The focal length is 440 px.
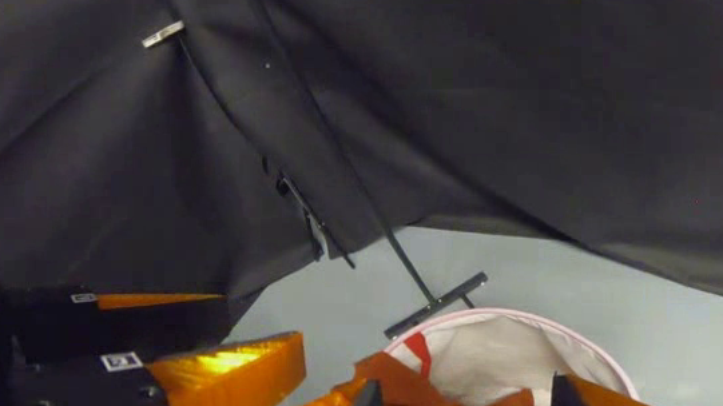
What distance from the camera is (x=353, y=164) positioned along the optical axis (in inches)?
42.31

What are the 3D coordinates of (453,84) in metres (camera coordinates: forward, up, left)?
(0.674, 0.225, -0.148)

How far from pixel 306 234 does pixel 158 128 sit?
570 millimetres

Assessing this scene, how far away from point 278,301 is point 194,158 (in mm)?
648

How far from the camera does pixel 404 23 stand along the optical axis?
2.056 ft

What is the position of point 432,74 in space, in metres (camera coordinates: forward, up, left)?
(0.682, 0.247, -0.113)

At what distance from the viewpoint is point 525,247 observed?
0.987 meters

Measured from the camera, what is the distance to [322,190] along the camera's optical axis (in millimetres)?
1185

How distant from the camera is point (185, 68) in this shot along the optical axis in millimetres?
922

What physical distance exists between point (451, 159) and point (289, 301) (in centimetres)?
85.6

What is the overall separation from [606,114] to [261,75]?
0.746 m

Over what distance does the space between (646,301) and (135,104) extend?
130.6 centimetres

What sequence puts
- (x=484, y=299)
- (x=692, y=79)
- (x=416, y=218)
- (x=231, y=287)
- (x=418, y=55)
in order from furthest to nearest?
(x=231, y=287)
(x=416, y=218)
(x=484, y=299)
(x=418, y=55)
(x=692, y=79)

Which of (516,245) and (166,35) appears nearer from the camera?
(166,35)

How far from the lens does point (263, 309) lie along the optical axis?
146.2 cm

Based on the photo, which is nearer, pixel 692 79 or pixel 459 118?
pixel 692 79

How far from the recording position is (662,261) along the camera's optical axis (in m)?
0.710

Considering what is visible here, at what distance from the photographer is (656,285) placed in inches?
29.80

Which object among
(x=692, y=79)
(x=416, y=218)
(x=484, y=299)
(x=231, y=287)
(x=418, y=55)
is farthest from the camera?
(x=231, y=287)

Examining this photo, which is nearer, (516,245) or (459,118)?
(459,118)

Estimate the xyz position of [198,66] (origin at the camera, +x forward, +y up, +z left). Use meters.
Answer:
(0.933, 0.363, 0.410)

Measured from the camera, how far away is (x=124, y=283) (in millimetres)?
1208

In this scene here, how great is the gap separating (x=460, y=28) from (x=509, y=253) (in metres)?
0.655
